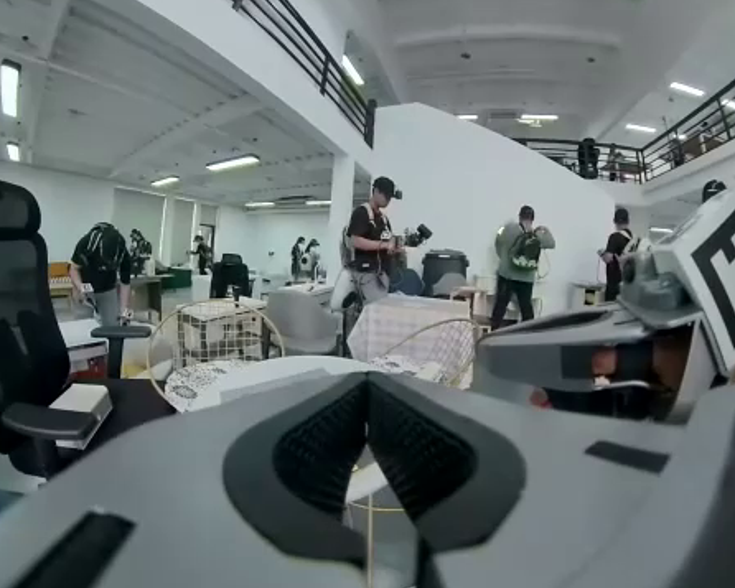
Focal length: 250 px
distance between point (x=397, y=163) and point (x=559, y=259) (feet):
9.7
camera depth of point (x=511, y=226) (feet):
9.9
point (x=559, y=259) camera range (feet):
10.2
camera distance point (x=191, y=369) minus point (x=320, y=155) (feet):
-9.4
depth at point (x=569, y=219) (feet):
9.9
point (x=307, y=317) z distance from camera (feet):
4.3
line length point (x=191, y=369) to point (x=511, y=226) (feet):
11.8
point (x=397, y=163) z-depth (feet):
12.2
